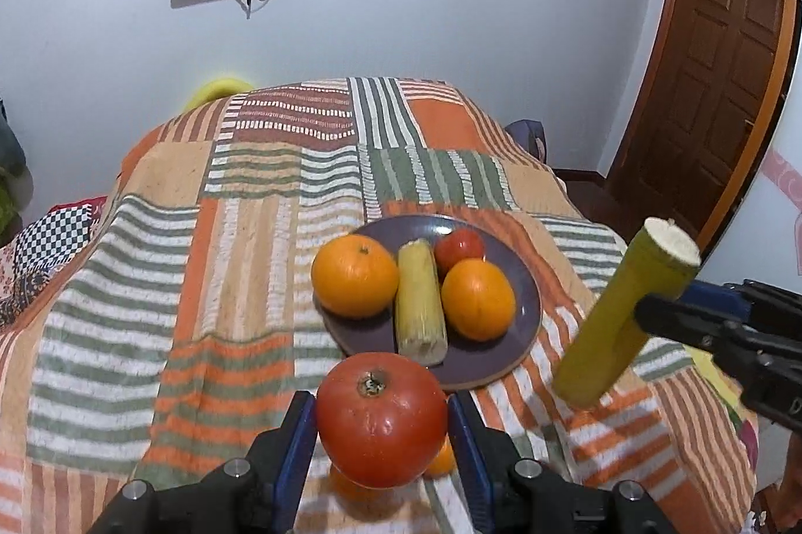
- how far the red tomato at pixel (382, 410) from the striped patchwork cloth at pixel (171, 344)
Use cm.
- 23.3 centimetres
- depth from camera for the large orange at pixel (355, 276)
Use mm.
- 254 millimetres
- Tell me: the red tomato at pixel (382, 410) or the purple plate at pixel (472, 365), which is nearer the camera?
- The red tomato
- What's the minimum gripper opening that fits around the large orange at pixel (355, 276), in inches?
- 2.6 inches
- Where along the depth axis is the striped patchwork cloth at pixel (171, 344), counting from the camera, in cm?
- 25.8 centimetres
